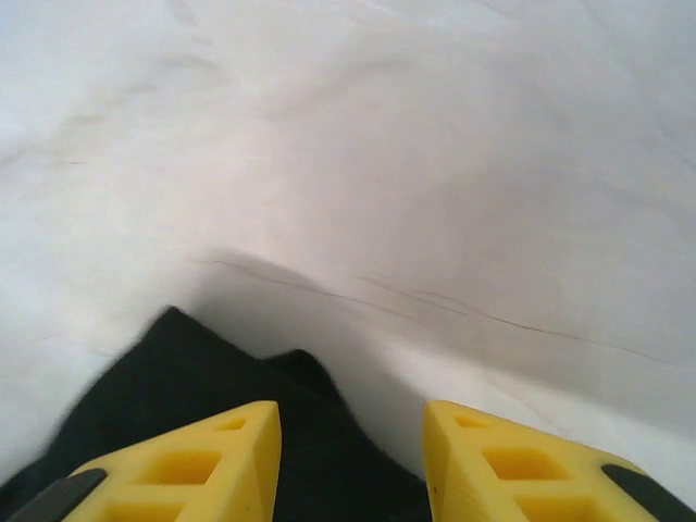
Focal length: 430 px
Input: The spot at pixel (20, 311) or the spot at pixel (103, 446): which one is farther away from the camera?
Output: The spot at pixel (20, 311)
Input: Find out if the spot at pixel (184, 72) is farther than 31 cm from the camera
(Y/N)
Output: N
Input: Say which is more distant from the camera: the spot at pixel (546, 450) or the spot at pixel (417, 285).
Output: The spot at pixel (417, 285)
Input: Report the point-to-point distance between the spot at pixel (87, 236) and the spot at pixel (417, 285).
Output: 11.3 cm
Input: How far apart are the spot at pixel (281, 331) and the spot at pixel (103, 446) in real space, point to point?
Output: 5.6 cm
Input: For this image, determine the depth of the spot at pixel (281, 331).
Output: 12.6 cm
